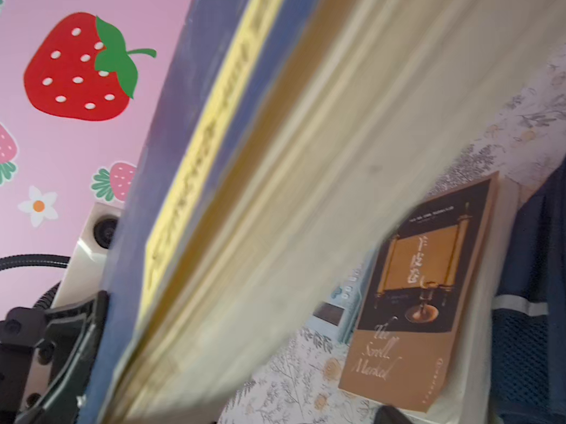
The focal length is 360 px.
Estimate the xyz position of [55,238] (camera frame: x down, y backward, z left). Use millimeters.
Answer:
(43, -566, 395)

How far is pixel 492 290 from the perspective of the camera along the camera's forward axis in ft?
1.077

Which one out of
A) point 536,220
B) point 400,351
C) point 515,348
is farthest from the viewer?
point 400,351

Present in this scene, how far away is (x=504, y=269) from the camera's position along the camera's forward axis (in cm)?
32.9

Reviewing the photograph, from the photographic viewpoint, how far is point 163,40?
2.086ft

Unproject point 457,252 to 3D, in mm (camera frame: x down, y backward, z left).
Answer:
(35, -363, -151)

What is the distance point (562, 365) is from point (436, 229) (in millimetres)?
161

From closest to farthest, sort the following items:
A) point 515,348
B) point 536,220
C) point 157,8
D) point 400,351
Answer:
1. point 515,348
2. point 536,220
3. point 400,351
4. point 157,8

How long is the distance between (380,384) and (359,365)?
40 millimetres

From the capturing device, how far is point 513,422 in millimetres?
275

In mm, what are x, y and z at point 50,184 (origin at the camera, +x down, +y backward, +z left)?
(-44, -560, 399)

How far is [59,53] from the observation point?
56.0cm

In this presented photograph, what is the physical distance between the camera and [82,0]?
1.884 feet

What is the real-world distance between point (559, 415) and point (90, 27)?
722 mm

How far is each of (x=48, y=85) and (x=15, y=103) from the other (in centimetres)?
6.0

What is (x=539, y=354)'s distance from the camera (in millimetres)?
283

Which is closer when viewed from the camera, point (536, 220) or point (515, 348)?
point (515, 348)

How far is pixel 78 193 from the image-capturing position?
0.580 m

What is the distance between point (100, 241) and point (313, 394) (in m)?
0.384

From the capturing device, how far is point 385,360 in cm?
36.6

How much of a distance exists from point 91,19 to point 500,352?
0.693 metres

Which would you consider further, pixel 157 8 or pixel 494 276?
pixel 157 8

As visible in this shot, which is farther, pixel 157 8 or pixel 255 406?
pixel 157 8
